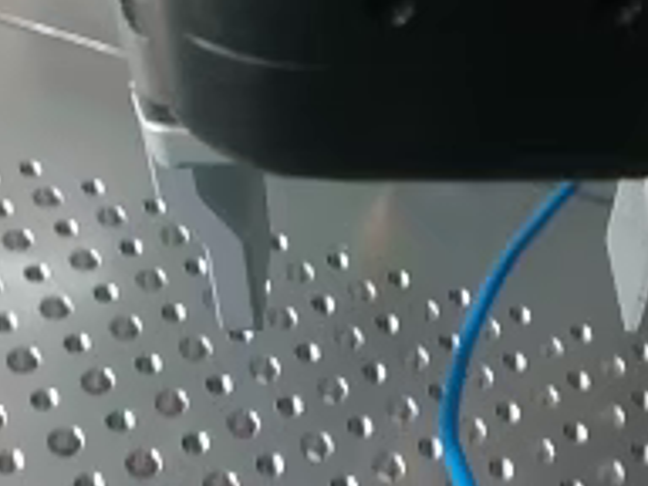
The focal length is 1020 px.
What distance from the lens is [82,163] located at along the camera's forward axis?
33.0 centimetres

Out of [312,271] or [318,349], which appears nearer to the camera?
[318,349]

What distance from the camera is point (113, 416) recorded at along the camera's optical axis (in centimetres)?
26.7

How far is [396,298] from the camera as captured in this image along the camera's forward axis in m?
0.312

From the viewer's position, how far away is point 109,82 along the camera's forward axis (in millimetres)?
361

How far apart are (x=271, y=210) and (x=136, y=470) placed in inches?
4.05

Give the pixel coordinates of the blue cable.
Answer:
[460, 389]

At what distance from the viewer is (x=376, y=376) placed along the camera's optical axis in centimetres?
29.4

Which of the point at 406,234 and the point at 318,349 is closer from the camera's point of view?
the point at 318,349

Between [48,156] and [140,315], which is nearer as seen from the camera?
[140,315]

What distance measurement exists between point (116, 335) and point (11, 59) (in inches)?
4.96

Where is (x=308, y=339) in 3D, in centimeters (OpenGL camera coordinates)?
(-0.4, -2.8, -29.5)

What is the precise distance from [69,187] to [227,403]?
93mm

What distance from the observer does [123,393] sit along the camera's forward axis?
27.1 centimetres

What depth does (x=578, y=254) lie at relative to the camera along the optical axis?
342mm

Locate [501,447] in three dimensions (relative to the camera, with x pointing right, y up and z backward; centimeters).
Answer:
(4.9, -5.6, -28.0)

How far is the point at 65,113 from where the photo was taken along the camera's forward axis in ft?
1.133

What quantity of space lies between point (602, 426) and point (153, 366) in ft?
0.421
